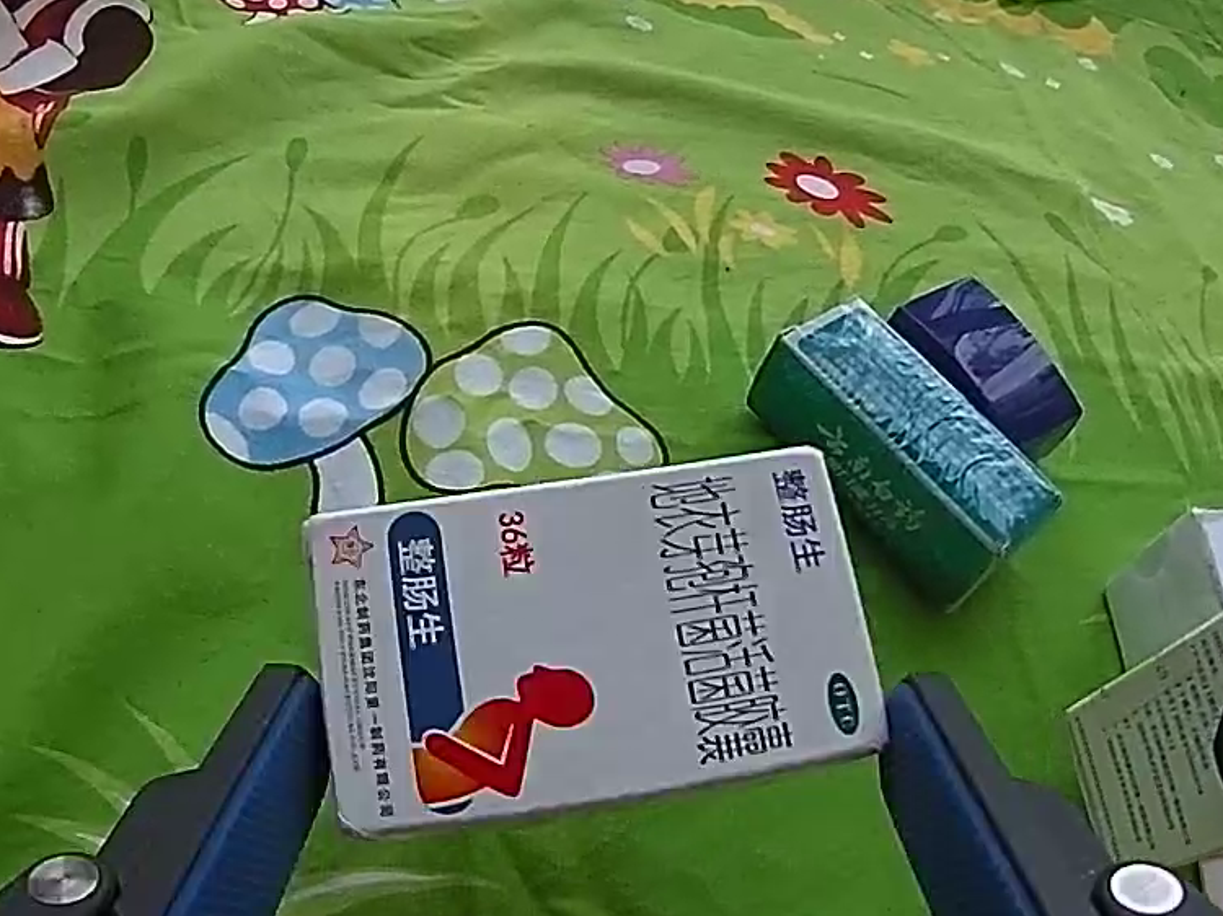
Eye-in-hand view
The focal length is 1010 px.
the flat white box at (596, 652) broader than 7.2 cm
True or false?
False

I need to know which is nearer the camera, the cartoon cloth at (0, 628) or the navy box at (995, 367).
The nearer one is the cartoon cloth.

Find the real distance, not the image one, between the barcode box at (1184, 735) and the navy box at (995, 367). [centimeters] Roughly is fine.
Somewhere around 11 cm.

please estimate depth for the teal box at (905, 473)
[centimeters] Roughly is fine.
Depth: 21 cm.

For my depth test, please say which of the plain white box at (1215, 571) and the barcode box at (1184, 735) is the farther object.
The plain white box is the more distant one.

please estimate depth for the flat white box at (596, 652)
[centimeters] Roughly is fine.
I'd say 11 cm.

